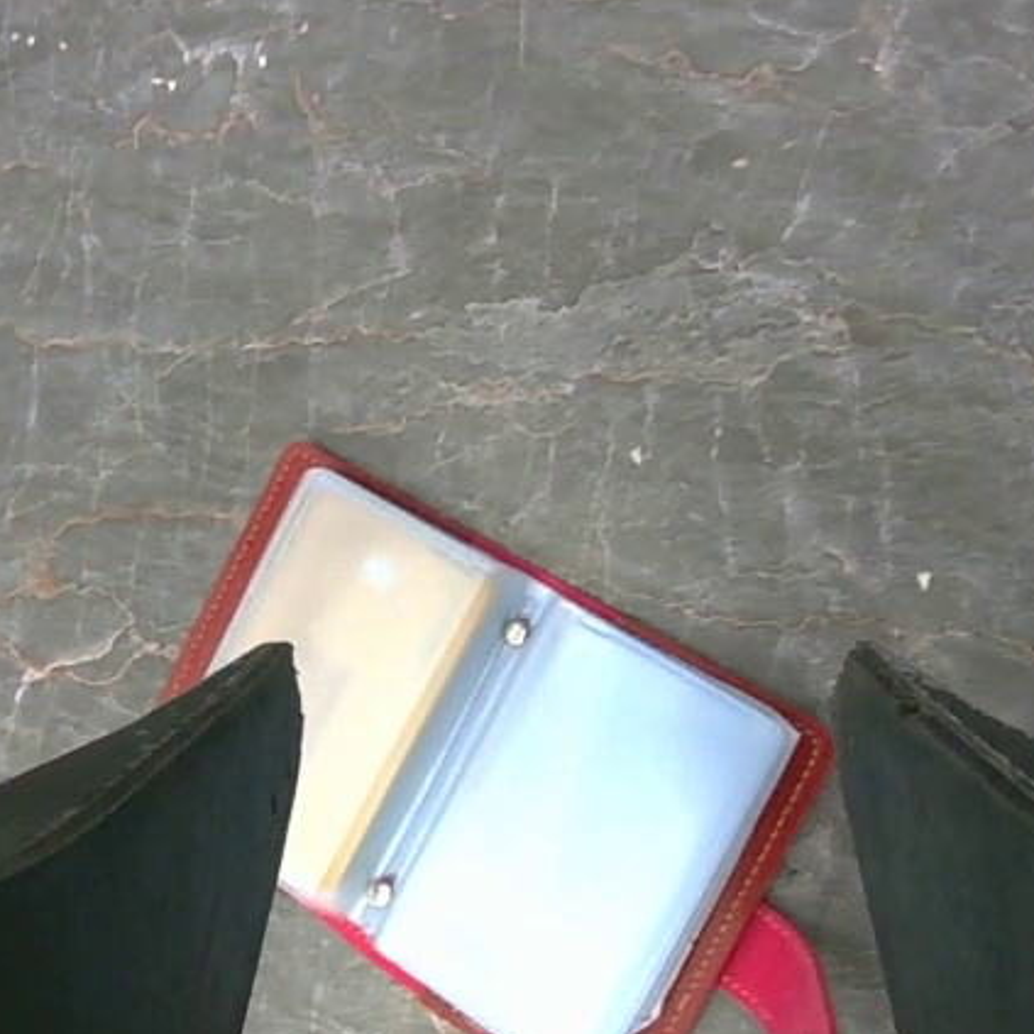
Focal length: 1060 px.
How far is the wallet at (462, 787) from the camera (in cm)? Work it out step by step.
Actual size ~ 17.9 cm
Opposite edges: (188, 637), (825, 985)
Apparent size = sqrt((825 - 188)**2 + (985 - 637)**2) = 726 px
Distance = focal length * actual size / apparent size = 1060 * 17.9 / 726 = 26.1 cm
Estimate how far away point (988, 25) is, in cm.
24.2
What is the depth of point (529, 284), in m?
0.27
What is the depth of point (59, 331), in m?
0.32
